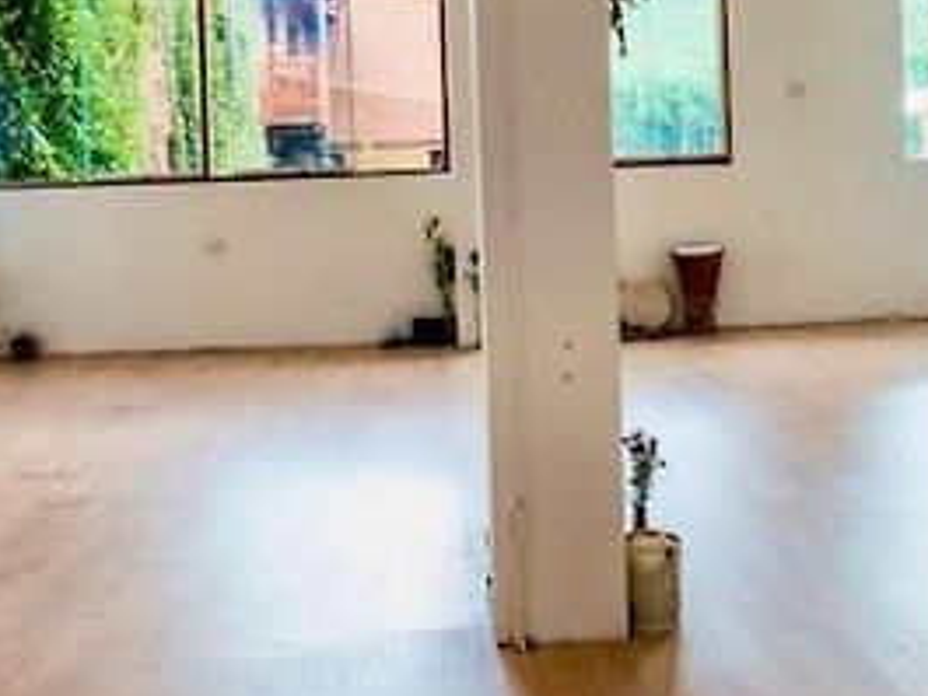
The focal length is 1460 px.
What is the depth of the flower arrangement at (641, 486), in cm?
340.4
